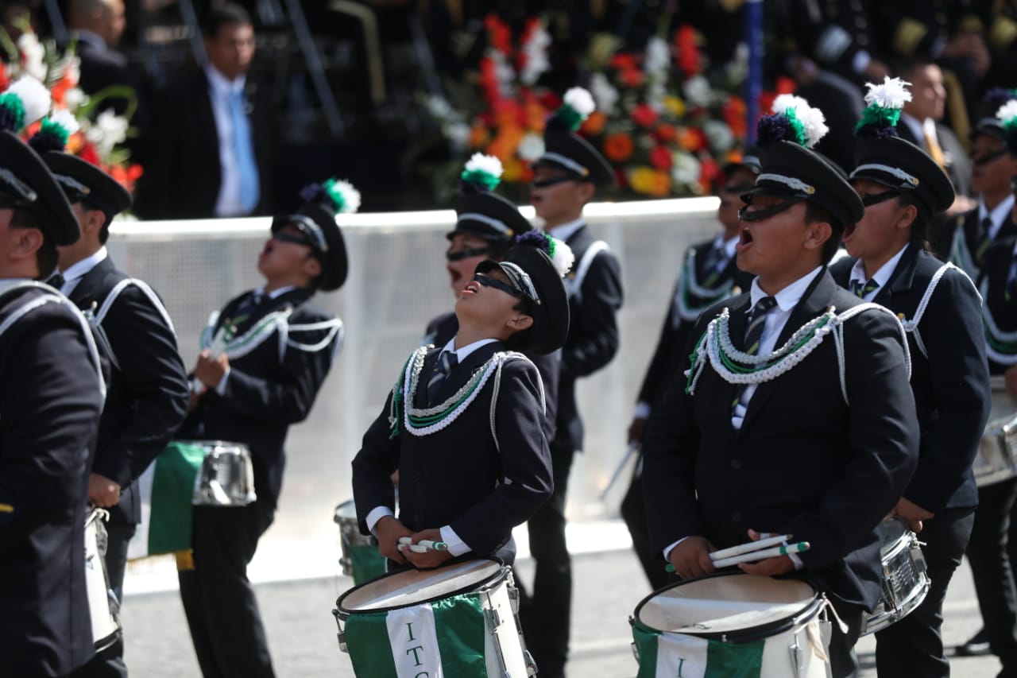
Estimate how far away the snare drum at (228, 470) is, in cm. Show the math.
Opposite edges: (220, 441), (220, 507)
Physical span ≈ 24.1 cm
Apparent span = 507 - 441 = 66 px
Focal length ≈ 3170 px
Depth = focal length * physical span / apparent span = 3170 * 24.1 / 66 = 1157.5 cm
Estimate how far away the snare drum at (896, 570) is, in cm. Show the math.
Opposite edges: (895, 518), (877, 632)
Physical span ≈ 31.9 cm
Apparent span = sqrt((895 - 877)^2 + (632 - 518)^2) = 115 px
Depth = focal length * physical span / apparent span = 3170 * 31.9 / 115 = 879.3 cm
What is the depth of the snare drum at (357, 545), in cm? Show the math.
Opposite edges: (337, 505), (374, 579)
Physical span ≈ 28.1 cm
Apparent span = sqrt((374 - 337)^2 + (579 - 505)^2) = 83 px
Depth = focal length * physical span / apparent span = 3170 * 28.1 / 83 = 1073.2 cm
